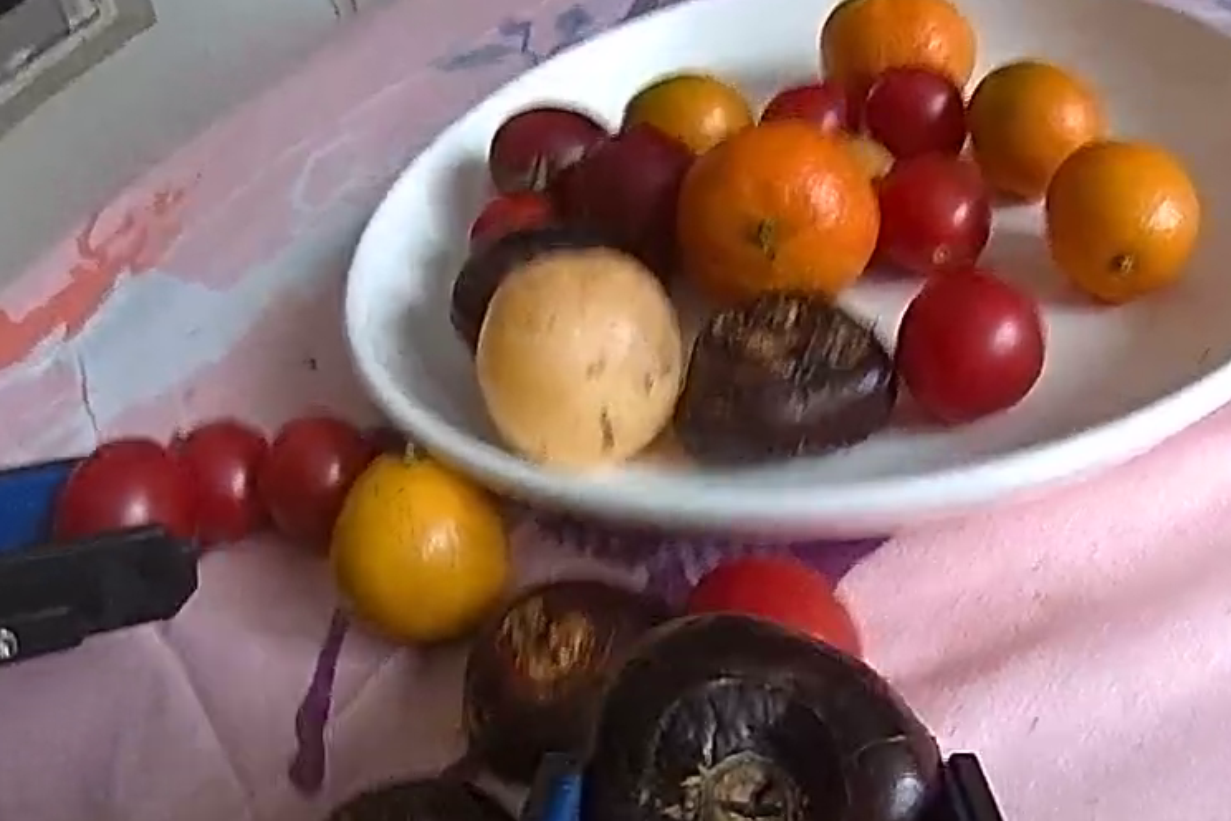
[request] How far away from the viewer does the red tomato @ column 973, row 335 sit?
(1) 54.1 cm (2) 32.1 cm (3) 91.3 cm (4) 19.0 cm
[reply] 4
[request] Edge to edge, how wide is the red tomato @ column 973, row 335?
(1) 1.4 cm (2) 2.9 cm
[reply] 2
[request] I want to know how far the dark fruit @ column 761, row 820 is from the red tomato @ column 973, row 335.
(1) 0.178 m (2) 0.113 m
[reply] 2
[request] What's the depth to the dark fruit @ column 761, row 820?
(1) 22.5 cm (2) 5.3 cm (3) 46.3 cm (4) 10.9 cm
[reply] 4
